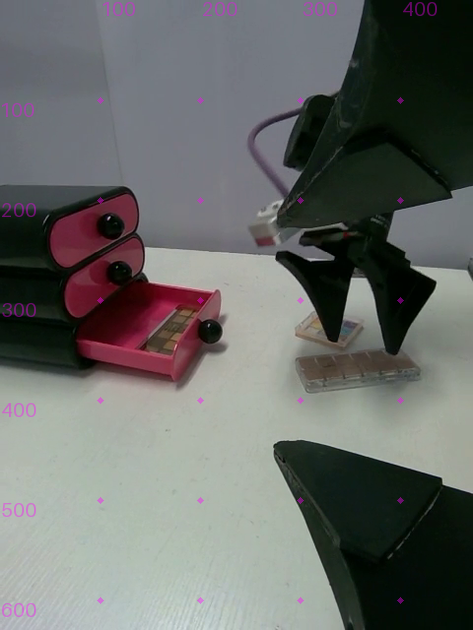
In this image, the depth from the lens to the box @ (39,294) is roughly 15.7 inches.
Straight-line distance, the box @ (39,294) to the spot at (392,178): 15.4 inches.
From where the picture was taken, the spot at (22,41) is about 23.3 inches away.
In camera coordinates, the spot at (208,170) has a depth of 32.0 inches.
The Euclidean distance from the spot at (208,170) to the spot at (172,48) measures 8.9 inches.
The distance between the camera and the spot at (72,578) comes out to 9.9 inches.
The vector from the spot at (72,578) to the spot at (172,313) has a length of 13.5 inches.
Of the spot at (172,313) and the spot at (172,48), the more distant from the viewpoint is the spot at (172,48).
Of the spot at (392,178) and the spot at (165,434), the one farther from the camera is the spot at (165,434).
